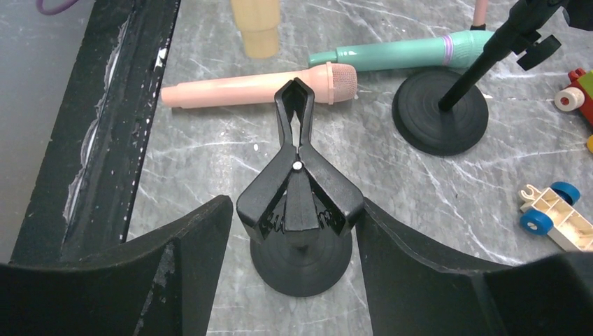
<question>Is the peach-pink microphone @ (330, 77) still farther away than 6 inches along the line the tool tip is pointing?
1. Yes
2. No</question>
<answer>1. Yes</answer>
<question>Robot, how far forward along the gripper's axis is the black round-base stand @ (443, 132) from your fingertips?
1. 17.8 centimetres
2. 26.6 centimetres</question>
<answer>1. 17.8 centimetres</answer>
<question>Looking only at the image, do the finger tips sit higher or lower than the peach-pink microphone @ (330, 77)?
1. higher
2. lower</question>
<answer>2. lower</answer>
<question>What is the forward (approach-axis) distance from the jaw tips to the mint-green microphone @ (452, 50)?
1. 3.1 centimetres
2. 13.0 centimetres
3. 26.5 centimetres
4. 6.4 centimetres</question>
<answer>3. 26.5 centimetres</answer>
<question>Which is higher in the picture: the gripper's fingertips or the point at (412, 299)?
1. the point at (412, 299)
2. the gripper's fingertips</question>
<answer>2. the gripper's fingertips</answer>
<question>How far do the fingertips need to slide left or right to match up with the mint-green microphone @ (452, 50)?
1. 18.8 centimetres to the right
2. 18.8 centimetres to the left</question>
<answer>1. 18.8 centimetres to the right</answer>
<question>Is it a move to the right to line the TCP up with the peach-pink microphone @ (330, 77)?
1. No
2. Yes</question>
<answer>2. Yes</answer>
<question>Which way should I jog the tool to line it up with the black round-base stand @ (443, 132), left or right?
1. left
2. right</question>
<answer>2. right</answer>
